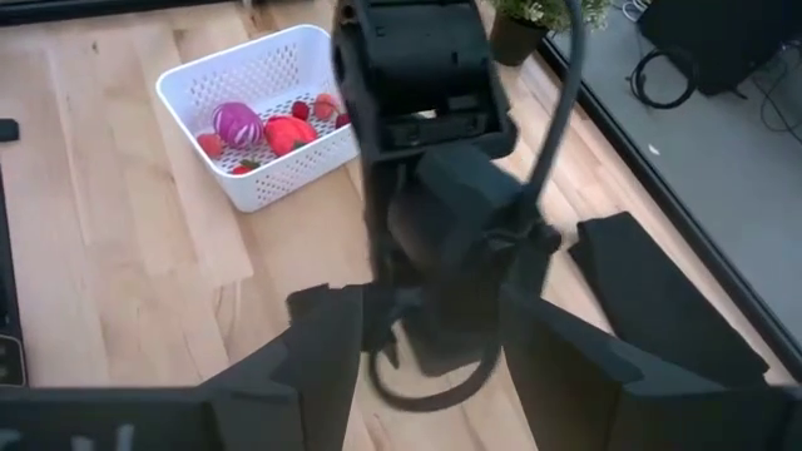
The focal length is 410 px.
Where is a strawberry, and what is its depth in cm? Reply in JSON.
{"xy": [298, 110], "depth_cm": 49.2}
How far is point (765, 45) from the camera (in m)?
1.916
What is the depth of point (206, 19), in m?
0.556
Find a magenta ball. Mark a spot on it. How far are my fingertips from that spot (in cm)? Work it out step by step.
Where the fingertips would meet: at (438, 297), depth ≈ 10.9 cm
Magenta ball: at (238, 123), depth ≈ 43.3 cm
Ahead = object depth − fingertip depth = 43.3 − 10.9 = 32.4 cm
Right of the fingertips ≈ -18.2 cm
Down from the fingertips ≈ -13.0 cm
Distance = √(ahead² + right² + down²) = √(32.4² + (-18.2)² + (-13.0)²) = 39.4 cm
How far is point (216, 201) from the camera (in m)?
0.440
